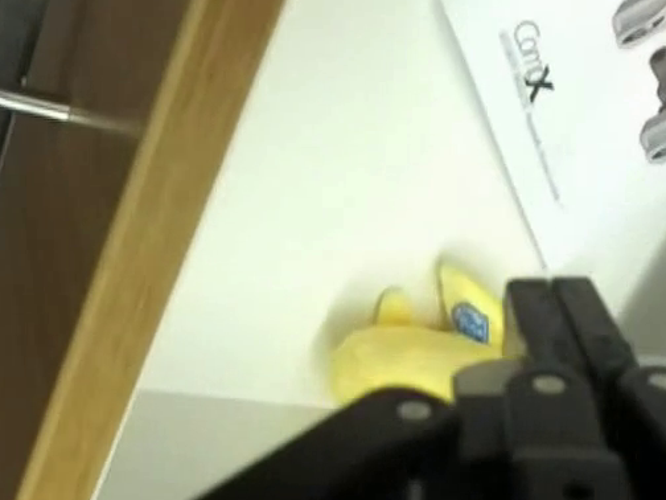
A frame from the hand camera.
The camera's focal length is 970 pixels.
<question>please estimate depth for the surface at (110,376)
[cm] Round it.</question>
<answer>22 cm</answer>
<question>What's the depth of the surface at (171,249) in this frame, in cm? Round it.</question>
<answer>21 cm</answer>
<question>Which is further off, the surface at (393,495) or the surface at (324,95)?</question>
<answer>the surface at (324,95)</answer>
<question>Find the distance between the surface at (324,144) and the camera. [cm] Round it.</question>
<answer>36 cm</answer>
